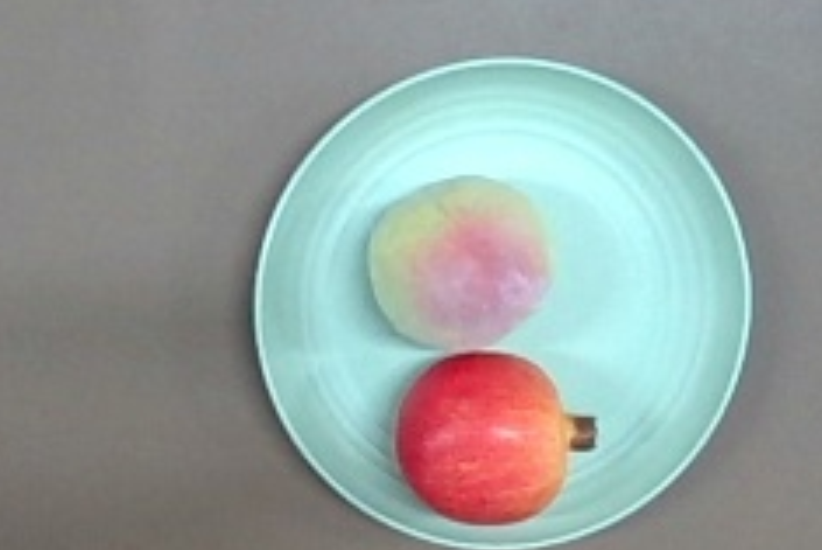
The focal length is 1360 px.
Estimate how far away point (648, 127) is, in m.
0.60
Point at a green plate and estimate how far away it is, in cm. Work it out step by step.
Position in the image: (638, 327)
Edge pixels: (257, 304), (750, 304)
Size in pixels = 750 − 257 = 493 px
Physical size ≈ 22.4 cm
Depth = focal length × physical size ÷ size in pixels = 1360 × 22.4 ÷ 493 = 61.8 cm
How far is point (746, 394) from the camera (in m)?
0.65
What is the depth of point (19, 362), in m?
0.63
